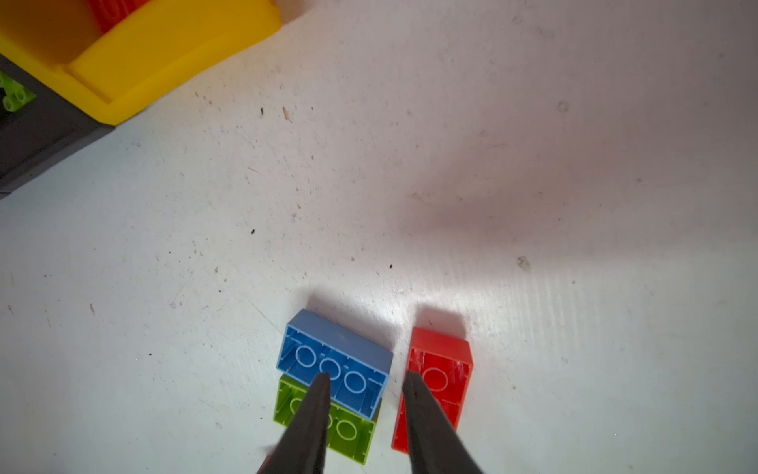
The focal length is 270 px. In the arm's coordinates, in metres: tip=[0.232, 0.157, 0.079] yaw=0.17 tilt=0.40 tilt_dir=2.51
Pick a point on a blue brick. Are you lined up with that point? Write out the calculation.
Blue brick: at (319, 346)
Going straight down, the gripper lands at: (393, 303)
Offset right in the image ≈ -0.039 m
Offset up in the image ≈ -0.022 m
Image right, in the arm's axes = (cos(yaw), sin(yaw)) = (cos(0.17), sin(0.17)) = (0.986, 0.169)
Image up, in the arm's axes = (-sin(yaw), cos(yaw)) = (-0.169, 0.986)
Move = offset right × image right + offset up × image up = -0.039 × (0.986, 0.169) + (-0.022) × (-0.169, 0.986) = (-0.035, -0.028) m
Target = tip + move = (0.232, 0.157) + (-0.035, -0.028) = (0.197, 0.129) m
Length of the move = √((-0.035)² + (-0.028)²) = 0.045 m
Lined up (within 0.02 m)? 0.045 ≥ 0.02, so no
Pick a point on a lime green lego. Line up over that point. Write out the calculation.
Lime green lego: at (351, 430)
Going straight down, the gripper lands at: (393, 303)
Offset right in the image ≈ -0.022 m
Offset up in the image ≈ -0.072 m
Image right, in the arm's axes = (cos(yaw), sin(yaw)) = (cos(0.17), sin(0.17)) = (0.986, 0.169)
Image up, in the arm's axes = (-sin(yaw), cos(yaw)) = (-0.169, 0.986)
Move = offset right × image right + offset up × image up = -0.022 × (0.986, 0.169) + (-0.072) × (-0.169, 0.986) = (-0.010, -0.075) m
Target = tip + move = (0.232, 0.157) + (-0.010, -0.075) = (0.222, 0.082) m
Length of the move = √((-0.010)² + (-0.075)²) = 0.076 m
Lined up before the move (within 0.02 m)? 0.076 ≥ 0.02, so no
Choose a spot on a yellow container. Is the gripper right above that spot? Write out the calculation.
Yellow container: at (111, 71)
Going straight down, the gripper lands at: (393, 303)
Offset right in the image ≈ -0.135 m
Offset up in the image ≈ 0.119 m
Image right, in the arm's axes = (cos(yaw), sin(yaw)) = (cos(0.17), sin(0.17)) = (0.986, 0.169)
Image up, in the arm's axes = (-sin(yaw), cos(yaw)) = (-0.169, 0.986)
Move = offset right × image right + offset up × image up = -0.135 × (0.986, 0.169) + 0.119 × (-0.169, 0.986) = (-0.153, 0.095) m
Target = tip + move = (0.232, 0.157) + (-0.153, 0.095) = (0.079, 0.252) m
Length of the move = √((-0.153)² + 0.095²) = 0.180 m
Lined up (within 0.02 m)? 0.180 ≥ 0.02, so no
